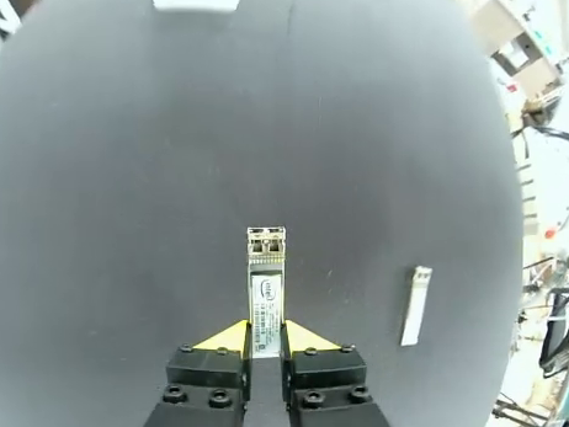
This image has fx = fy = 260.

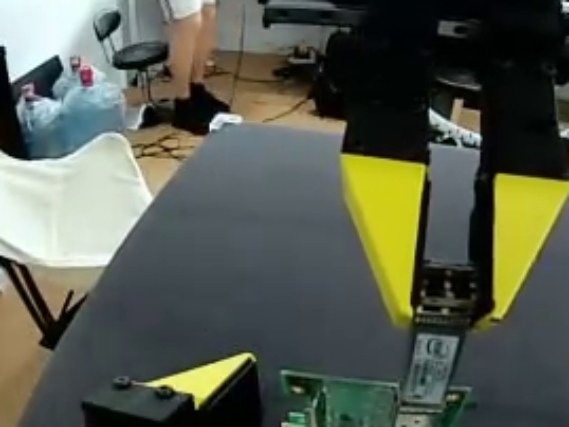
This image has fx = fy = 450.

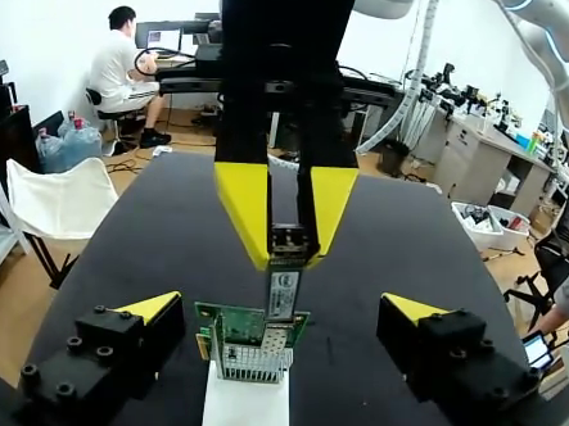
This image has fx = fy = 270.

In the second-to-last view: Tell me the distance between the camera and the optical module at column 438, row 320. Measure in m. 0.103 metres
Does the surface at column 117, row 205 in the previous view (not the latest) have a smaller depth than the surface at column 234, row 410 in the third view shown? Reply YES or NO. NO
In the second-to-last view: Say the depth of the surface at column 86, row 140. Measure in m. 1.739 metres
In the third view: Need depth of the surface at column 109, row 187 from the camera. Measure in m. 1.047 metres
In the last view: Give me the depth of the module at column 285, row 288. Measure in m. 0.119 metres
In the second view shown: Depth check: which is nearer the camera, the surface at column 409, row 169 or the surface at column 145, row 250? The surface at column 409, row 169
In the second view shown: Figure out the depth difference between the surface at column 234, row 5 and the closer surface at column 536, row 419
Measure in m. 2.532 metres
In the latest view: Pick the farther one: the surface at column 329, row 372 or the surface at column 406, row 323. The surface at column 329, row 372
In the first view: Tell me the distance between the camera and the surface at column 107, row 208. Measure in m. 0.130 metres
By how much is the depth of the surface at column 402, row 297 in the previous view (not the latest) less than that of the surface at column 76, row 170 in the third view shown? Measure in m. 0.826 metres
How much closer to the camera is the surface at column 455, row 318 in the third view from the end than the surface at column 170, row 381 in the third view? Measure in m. 0.042 metres
